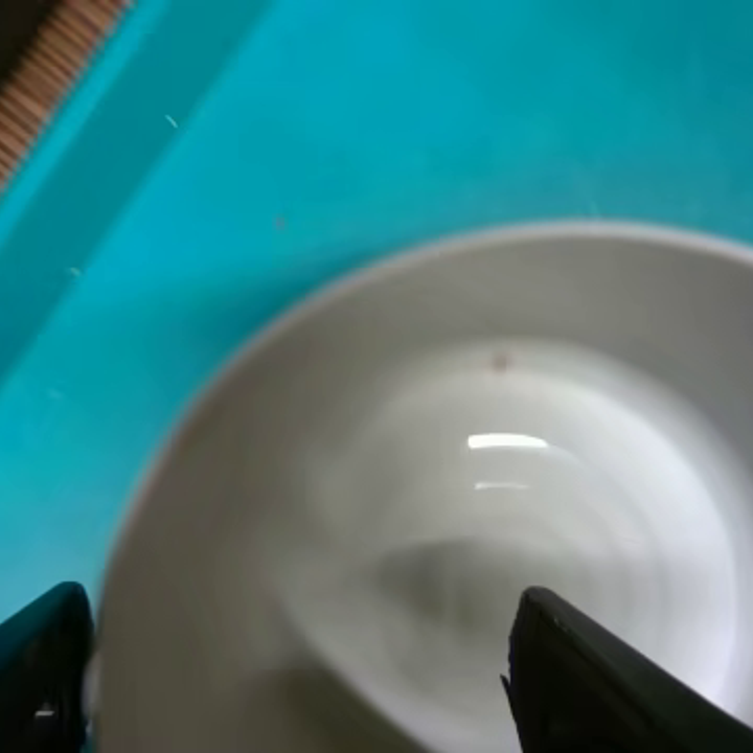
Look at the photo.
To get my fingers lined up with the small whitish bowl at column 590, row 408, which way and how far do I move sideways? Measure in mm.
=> right 52
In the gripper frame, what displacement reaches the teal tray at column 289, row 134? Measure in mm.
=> left 2, then up 58, then forward 71
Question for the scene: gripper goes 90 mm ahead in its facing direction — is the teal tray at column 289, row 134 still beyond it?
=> No.
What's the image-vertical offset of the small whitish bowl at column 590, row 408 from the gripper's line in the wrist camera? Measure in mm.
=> up 15
